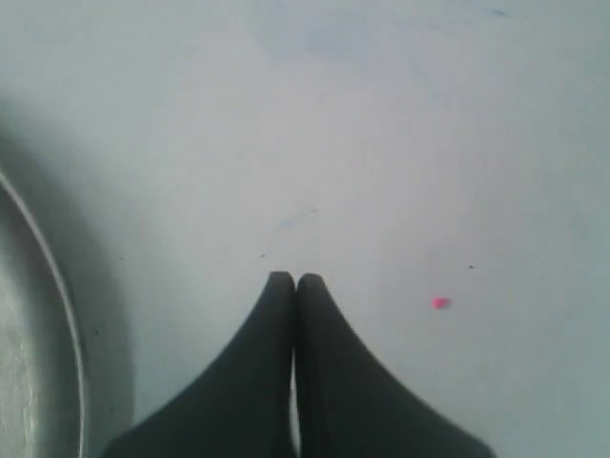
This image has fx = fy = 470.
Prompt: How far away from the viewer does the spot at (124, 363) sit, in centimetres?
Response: 19 centimetres.

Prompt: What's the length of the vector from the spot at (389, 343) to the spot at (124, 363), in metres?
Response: 0.11 metres.

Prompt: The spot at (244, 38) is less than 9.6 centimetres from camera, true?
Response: No.

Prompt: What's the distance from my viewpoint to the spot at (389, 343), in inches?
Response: 8 inches.

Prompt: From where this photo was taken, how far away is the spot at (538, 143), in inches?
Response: 8 inches.

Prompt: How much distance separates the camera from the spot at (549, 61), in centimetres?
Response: 21 centimetres.

